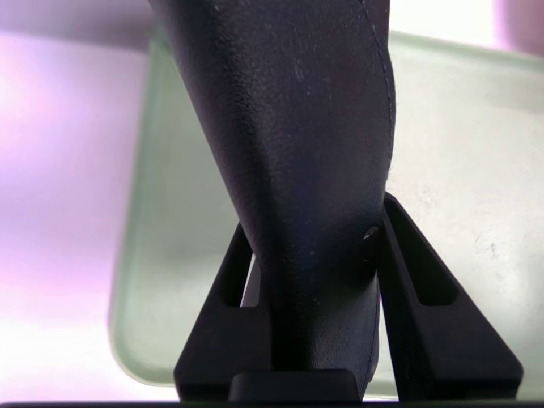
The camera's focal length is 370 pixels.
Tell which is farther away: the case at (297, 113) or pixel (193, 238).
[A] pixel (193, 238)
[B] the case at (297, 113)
[A]

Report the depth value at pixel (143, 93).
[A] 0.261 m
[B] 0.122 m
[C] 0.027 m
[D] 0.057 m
[A]

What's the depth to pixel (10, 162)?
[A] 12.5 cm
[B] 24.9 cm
[B]

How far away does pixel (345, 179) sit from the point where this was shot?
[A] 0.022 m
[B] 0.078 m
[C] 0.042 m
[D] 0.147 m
[B]

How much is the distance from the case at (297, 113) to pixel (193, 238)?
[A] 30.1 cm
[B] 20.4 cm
[B]

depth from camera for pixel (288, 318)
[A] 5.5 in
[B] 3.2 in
[B]

